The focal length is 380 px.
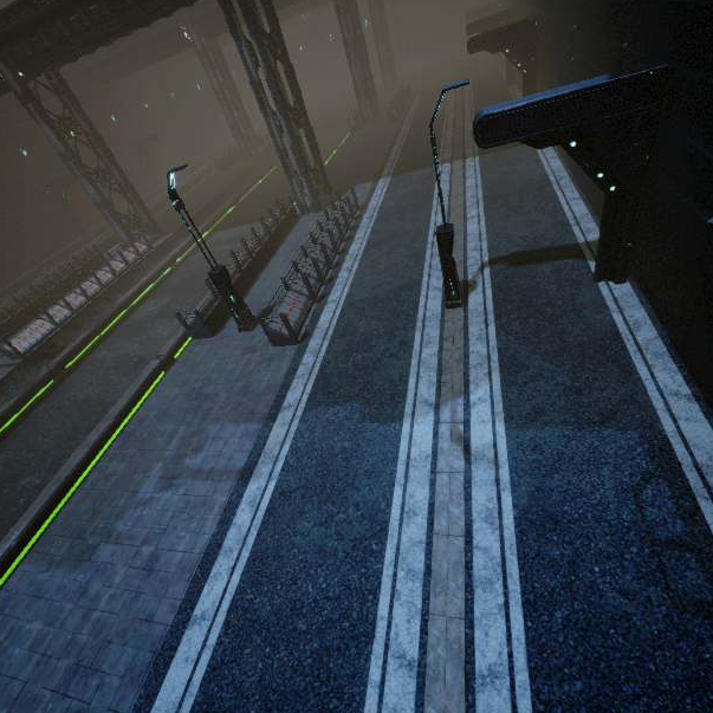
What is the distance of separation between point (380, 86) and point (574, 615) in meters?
64.8

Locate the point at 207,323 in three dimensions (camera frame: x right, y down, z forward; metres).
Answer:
(-5.64, -1.26, 14.31)

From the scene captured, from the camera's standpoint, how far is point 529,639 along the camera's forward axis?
549cm

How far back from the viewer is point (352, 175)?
2525cm

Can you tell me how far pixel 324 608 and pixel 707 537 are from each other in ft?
20.2

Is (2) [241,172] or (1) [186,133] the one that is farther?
(1) [186,133]

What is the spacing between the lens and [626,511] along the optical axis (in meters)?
6.33

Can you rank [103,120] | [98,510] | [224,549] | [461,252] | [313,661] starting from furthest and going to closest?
1. [103,120]
2. [461,252]
3. [98,510]
4. [224,549]
5. [313,661]

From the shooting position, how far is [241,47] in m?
17.1

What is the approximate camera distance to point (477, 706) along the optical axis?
516 cm

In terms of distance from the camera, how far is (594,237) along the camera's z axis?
12.3 meters

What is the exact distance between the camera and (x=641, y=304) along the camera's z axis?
31.5 ft

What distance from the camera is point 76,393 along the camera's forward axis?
16533 millimetres

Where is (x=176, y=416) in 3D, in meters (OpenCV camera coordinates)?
(-5.49, 1.84, 11.56)

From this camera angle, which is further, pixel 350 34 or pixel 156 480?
pixel 350 34

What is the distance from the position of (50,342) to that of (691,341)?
25102 millimetres

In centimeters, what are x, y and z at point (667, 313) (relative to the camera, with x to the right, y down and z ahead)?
(707, -97, 861)

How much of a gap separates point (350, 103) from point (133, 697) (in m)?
59.3

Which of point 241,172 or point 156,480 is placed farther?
point 241,172

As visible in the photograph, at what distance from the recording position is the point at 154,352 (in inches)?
678

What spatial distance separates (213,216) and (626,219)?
27343 mm

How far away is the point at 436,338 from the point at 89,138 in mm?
27062

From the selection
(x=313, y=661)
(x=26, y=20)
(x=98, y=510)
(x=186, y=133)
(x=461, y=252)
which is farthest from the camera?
(x=186, y=133)
